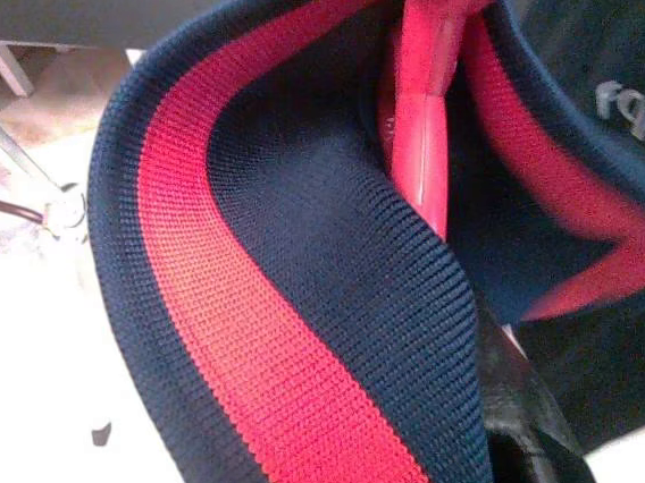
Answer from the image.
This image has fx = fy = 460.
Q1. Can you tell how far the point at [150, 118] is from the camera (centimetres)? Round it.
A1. 7 cm

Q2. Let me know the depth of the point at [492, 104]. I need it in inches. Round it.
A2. 3 in

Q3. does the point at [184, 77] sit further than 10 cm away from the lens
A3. no

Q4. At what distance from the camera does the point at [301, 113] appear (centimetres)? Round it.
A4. 9 cm

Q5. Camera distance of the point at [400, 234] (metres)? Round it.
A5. 0.07 m

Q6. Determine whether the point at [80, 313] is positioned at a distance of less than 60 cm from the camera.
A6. no

